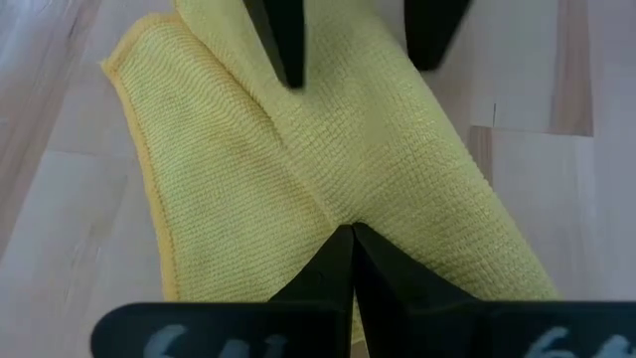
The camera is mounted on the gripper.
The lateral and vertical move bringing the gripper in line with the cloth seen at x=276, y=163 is 1 in to the left and 1 in up.
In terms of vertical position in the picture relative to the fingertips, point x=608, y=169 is further up.
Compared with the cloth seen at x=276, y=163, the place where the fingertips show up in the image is lower.
